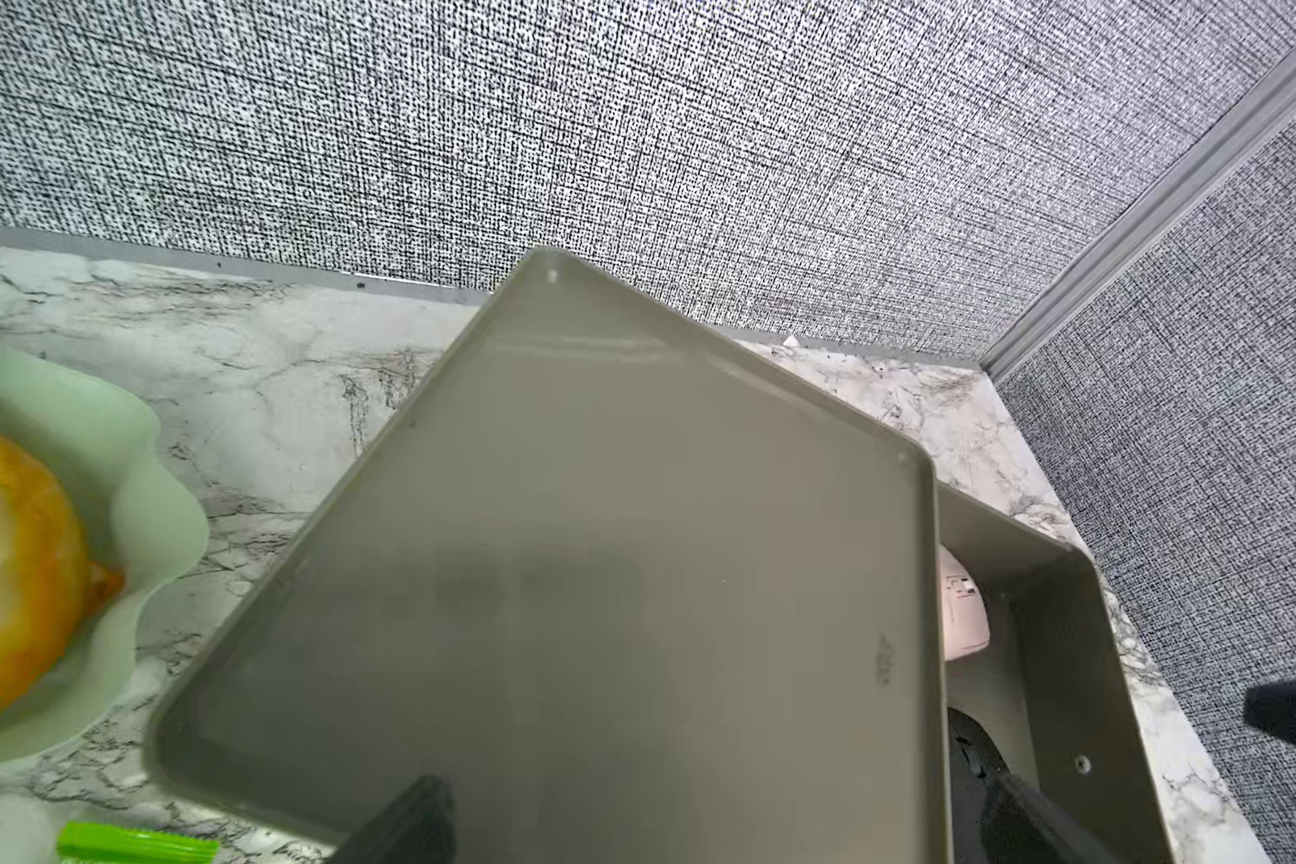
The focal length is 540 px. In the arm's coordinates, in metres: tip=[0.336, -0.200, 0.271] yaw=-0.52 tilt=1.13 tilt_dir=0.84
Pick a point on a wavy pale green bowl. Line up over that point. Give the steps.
Wavy pale green bowl: at (91, 432)
Going straight down, the gripper lands at: (619, 823)
Error right in the picture ≈ -0.240 m
Error up in the picture ≈ 0.163 m
Picture right, in the arm's axes = (cos(yaw), sin(yaw)) = (cos(-0.52), sin(-0.52)) = (0.868, -0.497)
Picture up, in the arm's axes = (-sin(yaw), cos(yaw)) = (0.497, 0.868)
Move = error right × picture right + error up × picture up = -0.240 × (0.868, -0.497) + 0.163 × (0.497, 0.868) = (-0.127, 0.261) m
Goal = tip + move = (0.336, -0.200) + (-0.127, 0.261) = (0.209, 0.061) m
Distance to move = √((-0.127)² + 0.261²) = 0.290 m
Lined up already (within 0.02 m)? 0.290 ≥ 0.02, so no
